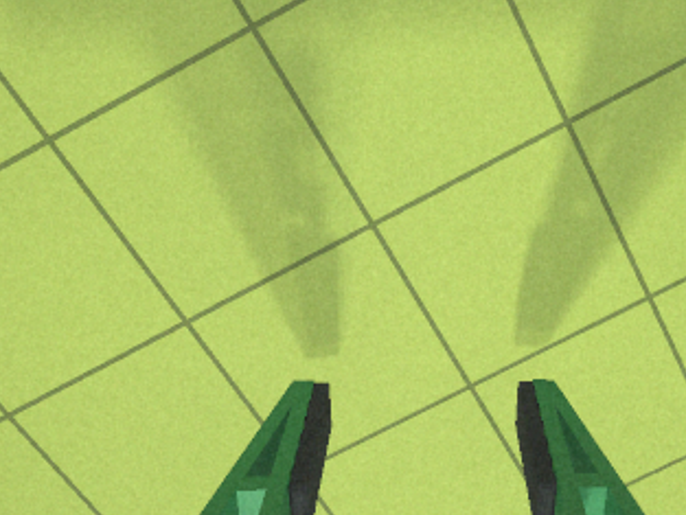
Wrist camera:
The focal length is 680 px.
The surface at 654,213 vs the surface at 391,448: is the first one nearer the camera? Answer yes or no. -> Yes.
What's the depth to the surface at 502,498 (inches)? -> 5.3 inches.
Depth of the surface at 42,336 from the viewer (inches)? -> 5.0 inches.
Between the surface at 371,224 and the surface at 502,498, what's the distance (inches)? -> 2.5 inches.
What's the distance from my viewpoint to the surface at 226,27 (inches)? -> 4.1 inches.
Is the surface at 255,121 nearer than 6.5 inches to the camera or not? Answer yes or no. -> Yes.
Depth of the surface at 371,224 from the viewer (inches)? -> 4.5 inches.
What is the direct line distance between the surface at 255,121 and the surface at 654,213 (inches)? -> 2.7 inches.
